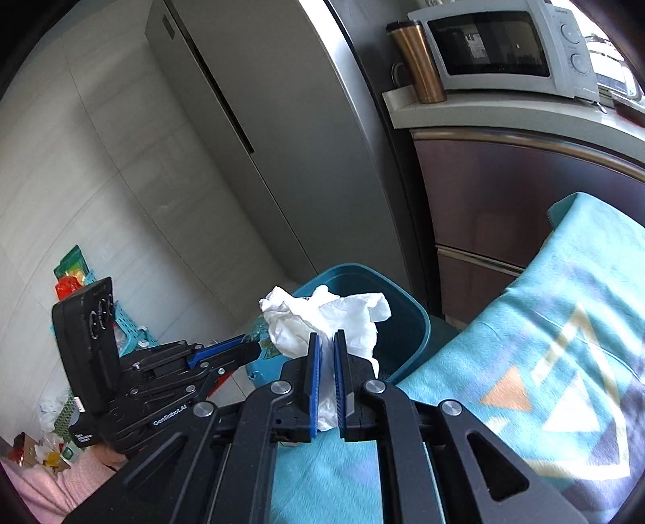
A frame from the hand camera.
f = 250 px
- the spot at pixel (312,146) z distance from camera (cm): 56.0
- more distant: the spot at pixel (415,464) or the spot at pixel (210,184): spot at pixel (210,184)
- the spot at pixel (314,90) to the spot at pixel (442,173) straight line (cm): 33.1
